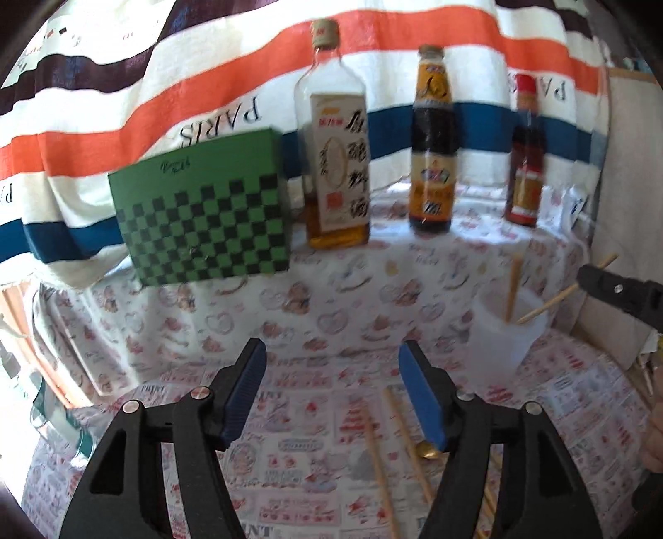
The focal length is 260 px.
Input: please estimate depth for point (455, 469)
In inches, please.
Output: around 1.7 inches
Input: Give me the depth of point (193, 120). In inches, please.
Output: around 10.1 inches
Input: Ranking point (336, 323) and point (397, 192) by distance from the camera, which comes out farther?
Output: point (397, 192)
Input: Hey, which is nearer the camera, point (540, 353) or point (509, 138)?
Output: point (509, 138)
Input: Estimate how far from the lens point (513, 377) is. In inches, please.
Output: around 10.1 inches
